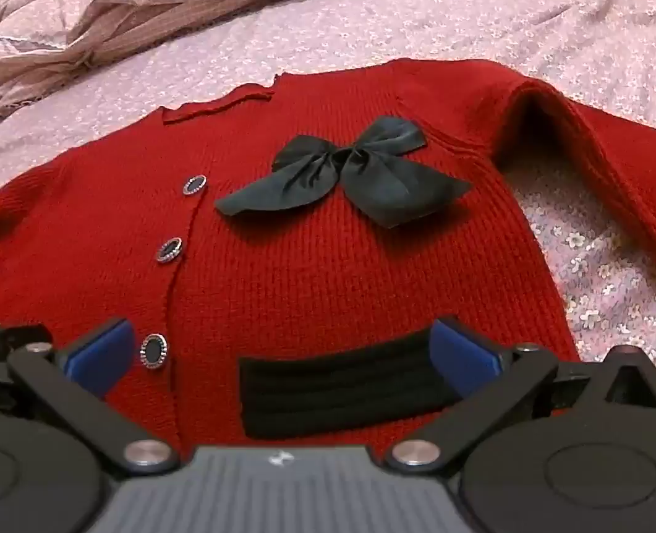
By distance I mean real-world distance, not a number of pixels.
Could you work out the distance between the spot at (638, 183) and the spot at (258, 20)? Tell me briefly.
Around 628 mm, point to point.

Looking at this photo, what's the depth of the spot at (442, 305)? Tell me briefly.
Estimated at 234 mm.

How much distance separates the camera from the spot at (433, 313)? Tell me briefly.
Estimated at 234 mm.

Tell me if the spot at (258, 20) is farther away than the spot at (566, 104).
yes

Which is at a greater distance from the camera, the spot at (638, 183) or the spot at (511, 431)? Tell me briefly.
The spot at (638, 183) is the more distant one.

